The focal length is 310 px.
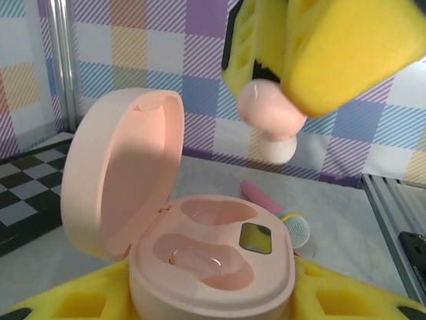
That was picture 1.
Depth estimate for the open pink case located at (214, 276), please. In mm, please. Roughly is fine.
67
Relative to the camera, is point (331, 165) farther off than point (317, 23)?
yes
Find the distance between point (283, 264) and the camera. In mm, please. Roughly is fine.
68
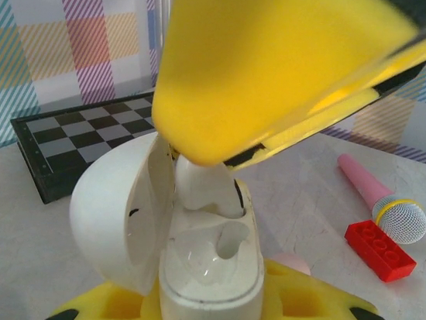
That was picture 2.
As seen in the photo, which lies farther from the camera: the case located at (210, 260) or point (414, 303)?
point (414, 303)
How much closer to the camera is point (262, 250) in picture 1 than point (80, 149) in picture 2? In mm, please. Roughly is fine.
335
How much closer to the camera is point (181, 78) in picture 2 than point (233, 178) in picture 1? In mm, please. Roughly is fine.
571
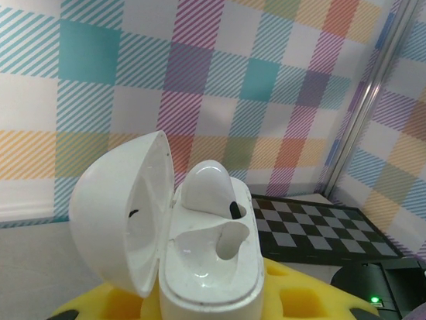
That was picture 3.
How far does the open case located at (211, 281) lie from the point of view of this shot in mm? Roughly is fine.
56
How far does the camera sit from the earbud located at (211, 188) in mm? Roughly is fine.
74
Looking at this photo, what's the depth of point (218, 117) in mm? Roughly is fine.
652
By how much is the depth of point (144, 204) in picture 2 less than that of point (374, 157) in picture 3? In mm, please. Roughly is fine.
806
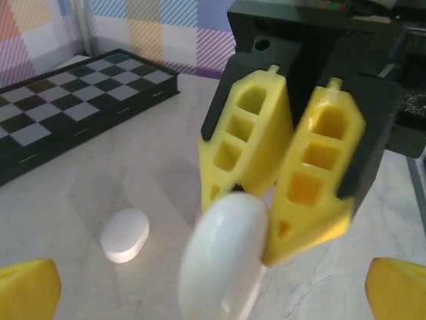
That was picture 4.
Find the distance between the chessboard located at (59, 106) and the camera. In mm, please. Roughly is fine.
469
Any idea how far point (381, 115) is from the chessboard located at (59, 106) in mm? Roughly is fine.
480
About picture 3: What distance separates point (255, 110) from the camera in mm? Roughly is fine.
697
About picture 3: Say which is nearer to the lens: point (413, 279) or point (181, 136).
point (413, 279)
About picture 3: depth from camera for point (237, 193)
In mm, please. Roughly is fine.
81
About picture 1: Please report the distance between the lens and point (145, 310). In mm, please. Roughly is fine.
62
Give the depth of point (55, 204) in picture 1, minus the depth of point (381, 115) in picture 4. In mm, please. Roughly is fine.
328
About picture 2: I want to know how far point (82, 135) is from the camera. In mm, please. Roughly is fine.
439
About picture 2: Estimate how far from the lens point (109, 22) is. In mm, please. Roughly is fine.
613
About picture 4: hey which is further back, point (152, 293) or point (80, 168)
point (80, 168)
